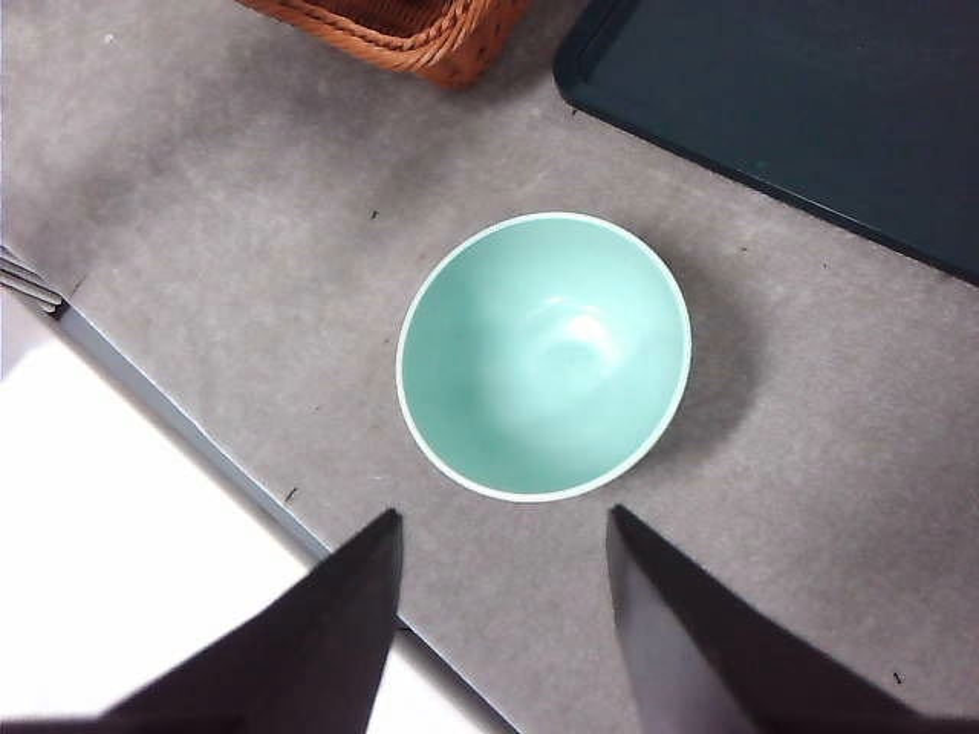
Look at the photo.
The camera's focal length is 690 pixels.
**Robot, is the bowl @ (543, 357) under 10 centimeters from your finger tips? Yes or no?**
no

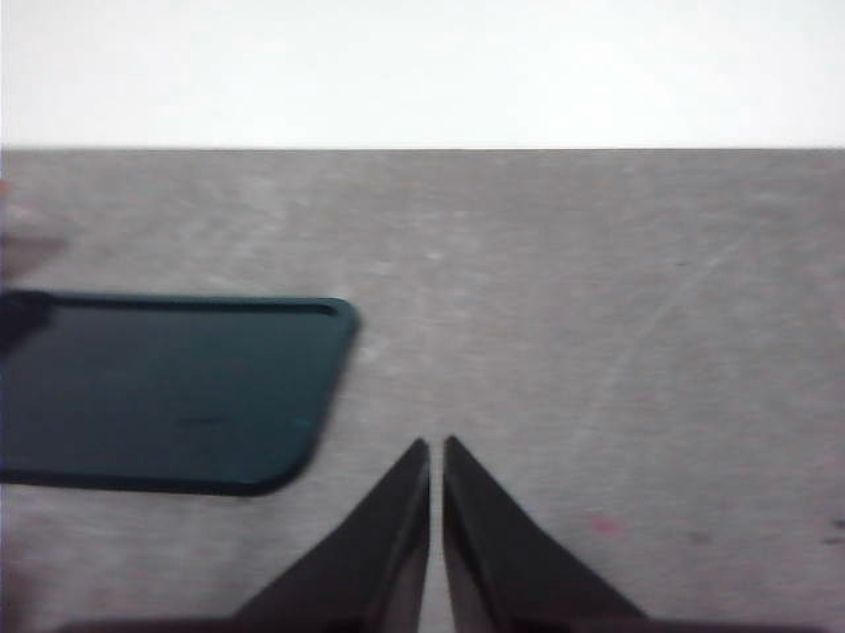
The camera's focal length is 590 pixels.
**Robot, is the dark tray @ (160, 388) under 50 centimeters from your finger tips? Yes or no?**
yes

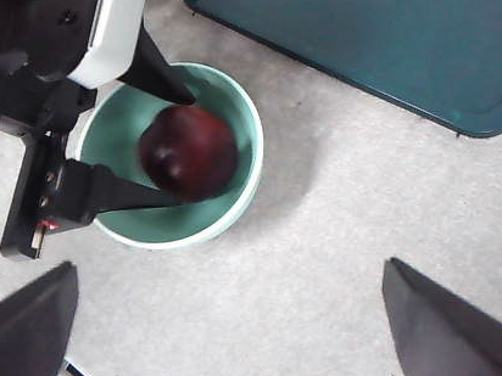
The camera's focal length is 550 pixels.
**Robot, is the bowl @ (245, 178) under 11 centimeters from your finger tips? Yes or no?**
no

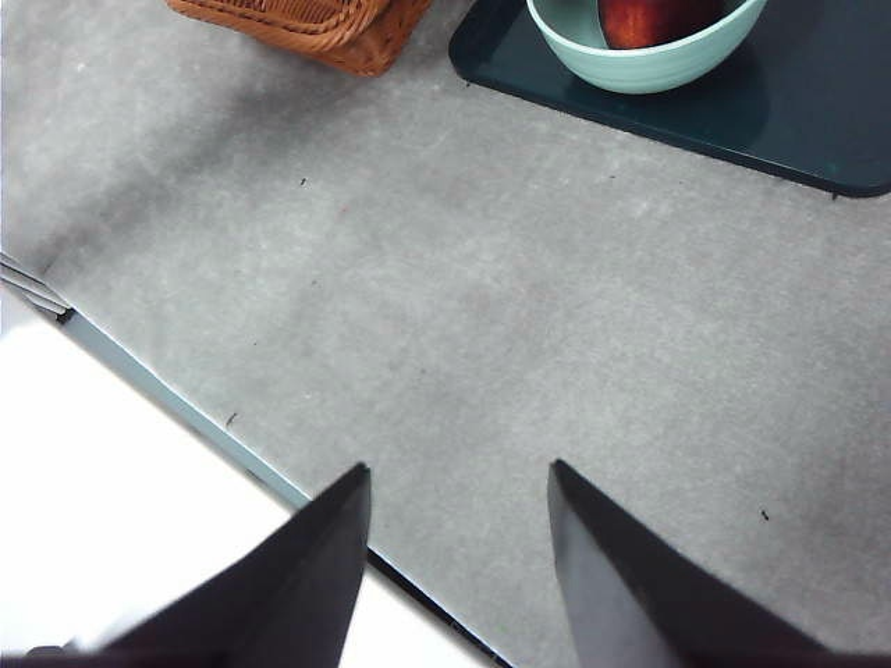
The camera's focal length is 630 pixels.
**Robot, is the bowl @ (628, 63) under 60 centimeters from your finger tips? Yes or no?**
yes

